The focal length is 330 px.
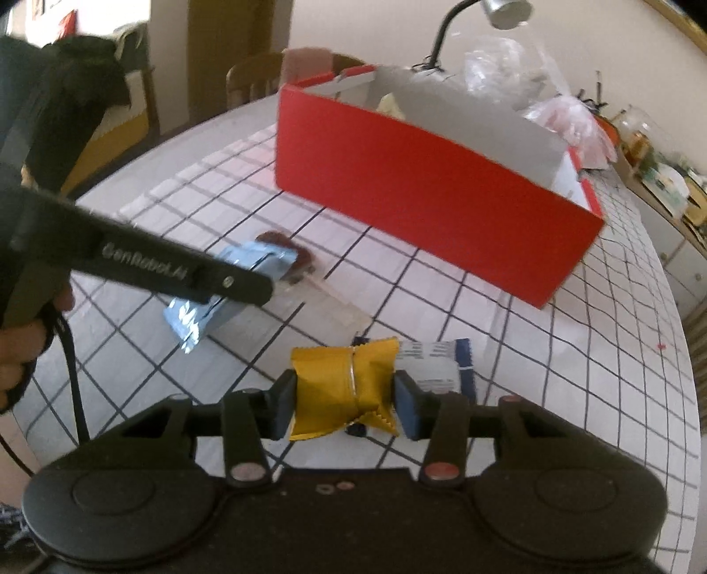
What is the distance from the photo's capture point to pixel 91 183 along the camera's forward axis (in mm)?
1157

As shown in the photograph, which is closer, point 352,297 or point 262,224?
point 352,297

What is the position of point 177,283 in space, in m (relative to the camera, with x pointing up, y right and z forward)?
(0.006, -0.061, 0.107)

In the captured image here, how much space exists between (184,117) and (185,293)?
2317mm

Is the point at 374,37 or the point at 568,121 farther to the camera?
the point at 374,37

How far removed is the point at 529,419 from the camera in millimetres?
75

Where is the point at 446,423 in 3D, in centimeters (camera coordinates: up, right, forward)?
(-3.0, 2.4, 7.5)

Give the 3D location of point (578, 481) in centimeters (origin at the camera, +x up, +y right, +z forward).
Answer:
(-3.5, 4.4, 4.5)

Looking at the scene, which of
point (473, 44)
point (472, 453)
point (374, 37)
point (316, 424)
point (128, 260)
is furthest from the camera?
point (374, 37)

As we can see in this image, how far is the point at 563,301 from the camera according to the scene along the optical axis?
270 millimetres

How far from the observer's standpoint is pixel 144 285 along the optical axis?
0.096m

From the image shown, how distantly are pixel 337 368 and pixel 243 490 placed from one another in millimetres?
77

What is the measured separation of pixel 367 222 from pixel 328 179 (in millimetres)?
51

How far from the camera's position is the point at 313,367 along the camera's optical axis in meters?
0.126

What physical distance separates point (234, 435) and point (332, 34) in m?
1.333

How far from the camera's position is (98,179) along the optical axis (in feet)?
3.888

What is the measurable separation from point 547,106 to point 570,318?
1.701 ft

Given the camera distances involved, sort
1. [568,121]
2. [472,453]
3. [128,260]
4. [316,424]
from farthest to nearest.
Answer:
[568,121] → [472,453] → [316,424] → [128,260]

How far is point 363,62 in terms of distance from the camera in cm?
77.6

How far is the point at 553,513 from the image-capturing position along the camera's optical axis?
1.53 inches

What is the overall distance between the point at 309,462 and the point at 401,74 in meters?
0.421

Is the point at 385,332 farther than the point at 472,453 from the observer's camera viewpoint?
Yes

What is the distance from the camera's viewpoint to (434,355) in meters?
0.189
